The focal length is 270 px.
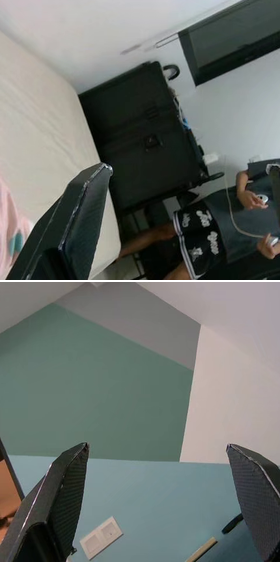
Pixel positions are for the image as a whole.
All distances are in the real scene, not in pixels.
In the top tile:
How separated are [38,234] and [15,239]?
1.266ft

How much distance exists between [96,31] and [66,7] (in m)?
0.143

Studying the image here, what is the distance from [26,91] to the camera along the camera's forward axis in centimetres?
87.1

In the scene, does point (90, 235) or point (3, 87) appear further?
point (3, 87)

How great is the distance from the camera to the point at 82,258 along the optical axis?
82 mm

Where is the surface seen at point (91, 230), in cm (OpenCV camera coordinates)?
(-1.6, 3.1, 9.1)

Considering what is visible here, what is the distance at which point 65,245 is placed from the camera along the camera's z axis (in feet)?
0.232

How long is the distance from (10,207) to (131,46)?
0.914 m

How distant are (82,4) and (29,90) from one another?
1.073 feet

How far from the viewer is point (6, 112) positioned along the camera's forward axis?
0.743m

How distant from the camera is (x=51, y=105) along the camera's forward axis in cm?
96.9

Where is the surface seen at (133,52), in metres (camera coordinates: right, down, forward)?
(-0.024, -0.399, 1.203)

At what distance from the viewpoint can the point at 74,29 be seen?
956 mm

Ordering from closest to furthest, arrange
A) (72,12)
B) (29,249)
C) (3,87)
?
(29,249) < (3,87) < (72,12)

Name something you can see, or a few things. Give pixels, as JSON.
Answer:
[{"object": "seated person", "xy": [238, 223]}]

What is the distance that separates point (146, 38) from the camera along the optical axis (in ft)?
3.746

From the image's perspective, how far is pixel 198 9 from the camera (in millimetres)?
1079

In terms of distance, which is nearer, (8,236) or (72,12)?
(8,236)
